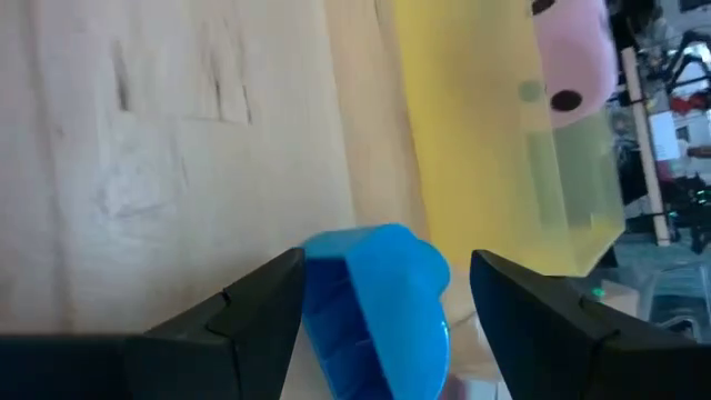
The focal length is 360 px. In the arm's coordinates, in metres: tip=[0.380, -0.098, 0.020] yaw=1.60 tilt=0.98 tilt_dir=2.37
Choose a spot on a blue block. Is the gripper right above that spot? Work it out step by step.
Blue block: pixel (378, 300)
Where the gripper would land: (378, 264)
Error right in the image ≈ 0.000 m
Error up in the image ≈ -0.011 m
Image right, in the arm's axes = (cos(yaw), sin(yaw)) = (cos(1.60), sin(1.60)) = (-0.029, 1.000)
Image up, in the arm's axes = (-sin(yaw), cos(yaw)) = (-1.000, -0.029)
Move = error right × image right + error up × image up = 0.000 × (-0.029, 1.000) + (-0.011) × (-1.000, -0.029) = (0.011, 0.000) m
New position = tip + move = (0.380, -0.098) + (0.011, 0.000) = (0.391, -0.098) m
Length of the move = √(0.011² + 0.000²) = 0.011 m
Lined up (within 0.02 m)? 0.011 < 0.02, so yes
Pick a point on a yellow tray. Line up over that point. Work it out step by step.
Yellow tray: pixel (500, 146)
Where the gripper would land: (378, 264)
Error right in the image ≈ 0.063 m
Error up in the image ≈ 0.054 m
Image right, in the arm's axes = (cos(yaw), sin(yaw)) = (cos(1.60), sin(1.60)) = (-0.029, 1.000)
Image up, in the arm's axes = (-sin(yaw), cos(yaw)) = (-1.000, -0.029)
Move = error right × image right + error up × image up = 0.063 × (-0.029, 1.000) + 0.054 × (-1.000, -0.029) = (-0.056, 0.061) m
New position = tip + move = (0.380, -0.098) + (-0.056, 0.061) = (0.324, -0.037) m
Length of the move = √((-0.056)² + 0.061²) = 0.083 m
Lined up already (within 0.02 m)? 0.083 ≥ 0.02, so no
